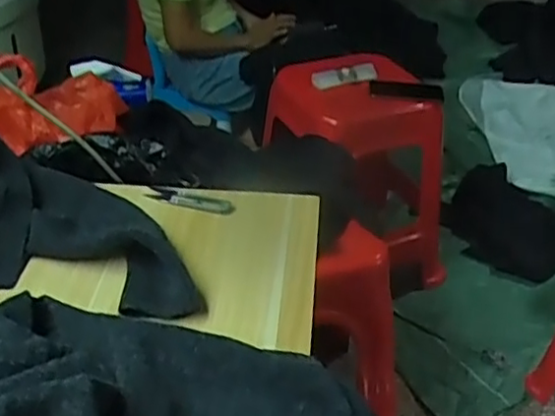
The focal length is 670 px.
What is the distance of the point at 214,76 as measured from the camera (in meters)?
1.97

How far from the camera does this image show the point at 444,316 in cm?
157.3

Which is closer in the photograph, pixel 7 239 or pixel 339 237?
pixel 7 239

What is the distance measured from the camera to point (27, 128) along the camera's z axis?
3.083 ft

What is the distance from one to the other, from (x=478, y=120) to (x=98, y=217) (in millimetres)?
1872

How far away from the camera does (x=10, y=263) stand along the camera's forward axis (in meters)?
0.65

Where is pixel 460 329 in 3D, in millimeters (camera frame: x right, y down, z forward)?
(420, 280, 1539)

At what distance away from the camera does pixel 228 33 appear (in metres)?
2.04

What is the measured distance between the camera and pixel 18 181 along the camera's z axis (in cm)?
69.6

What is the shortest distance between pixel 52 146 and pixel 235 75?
1062mm

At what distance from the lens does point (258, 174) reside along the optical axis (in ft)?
3.89

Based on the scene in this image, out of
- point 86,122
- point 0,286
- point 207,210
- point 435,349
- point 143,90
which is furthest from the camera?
point 435,349

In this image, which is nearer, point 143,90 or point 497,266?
point 143,90

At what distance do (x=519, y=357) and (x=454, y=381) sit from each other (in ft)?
0.57

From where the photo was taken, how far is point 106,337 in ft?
1.76

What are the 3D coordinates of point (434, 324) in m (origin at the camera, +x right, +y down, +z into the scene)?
(0.367, 0.271, 1.565)

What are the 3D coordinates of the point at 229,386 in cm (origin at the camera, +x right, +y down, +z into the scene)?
(-3.6, 13.4, 50.7)

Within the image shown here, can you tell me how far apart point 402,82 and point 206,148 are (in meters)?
0.64

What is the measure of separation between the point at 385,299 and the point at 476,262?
2.338 feet

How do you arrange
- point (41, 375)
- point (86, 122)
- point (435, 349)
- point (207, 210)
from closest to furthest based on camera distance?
1. point (41, 375)
2. point (207, 210)
3. point (86, 122)
4. point (435, 349)

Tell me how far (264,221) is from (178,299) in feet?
0.62

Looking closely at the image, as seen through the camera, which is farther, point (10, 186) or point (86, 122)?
point (86, 122)

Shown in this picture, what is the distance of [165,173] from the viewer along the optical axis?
37.38 inches
